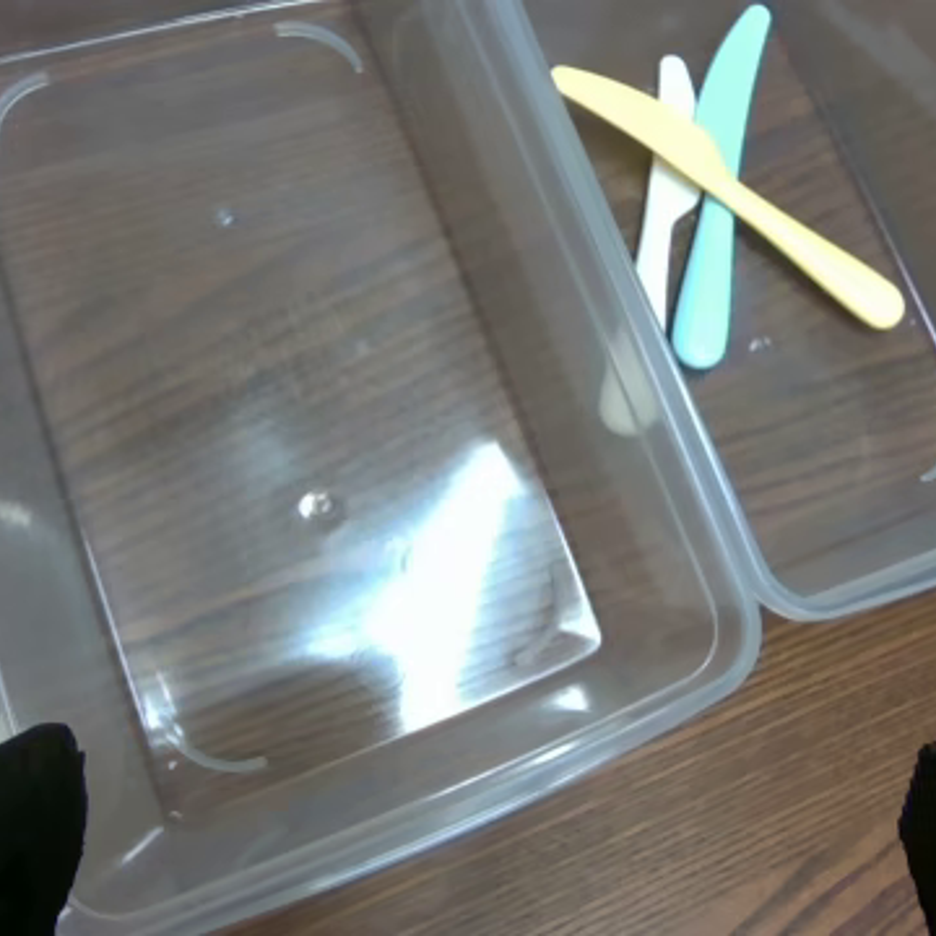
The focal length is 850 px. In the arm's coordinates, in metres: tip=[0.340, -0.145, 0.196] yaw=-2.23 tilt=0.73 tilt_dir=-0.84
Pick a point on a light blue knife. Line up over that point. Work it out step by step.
Light blue knife: at (731, 81)
Spot straight below the gripper: (400, 715)
Gap right in the picture: about 0.130 m
Gap up in the picture: about 0.264 m
Picture right, in the arm's axes = (cos(yaw), sin(yaw)) = (cos(-2.23), sin(-2.23)) = (-0.612, -0.790)
Picture up, in the arm's axes = (-sin(yaw), cos(yaw)) = (0.790, -0.612)
Move = gap right * picture right + gap up * picture up = 0.130 * (-0.612, -0.790) + 0.264 * (0.790, -0.612) = (0.129, -0.264) m
Target = tip + move = (0.340, -0.145) + (0.129, -0.264) = (0.469, -0.409) m
Distance to move = sqrt(0.129^2 + (-0.264)^2) = 0.294 m
Lined up before the move (within 0.02 m)? 0.294 >= 0.02, so no
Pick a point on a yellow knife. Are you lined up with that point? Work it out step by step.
Yellow knife: at (609, 100)
Spot straight below the gripper: (400, 715)
Gap right in the picture: about 0.072 m
Gap up in the picture: about 0.240 m
Picture right, in the arm's axes = (cos(yaw), sin(yaw)) = (cos(-2.23), sin(-2.23)) = (-0.612, -0.790)
Picture up, in the arm's axes = (-sin(yaw), cos(yaw)) = (0.790, -0.612)
Move = gap right * picture right + gap up * picture up = 0.072 * (-0.612, -0.790) + 0.240 * (0.790, -0.612) = (0.146, -0.204) m
Target = tip + move = (0.340, -0.145) + (0.146, -0.204) = (0.486, -0.349) m
Distance to move = sqrt(0.146^2 + (-0.204)^2) = 0.251 m
Lined up (within 0.02 m)? 0.251 >= 0.02, so no
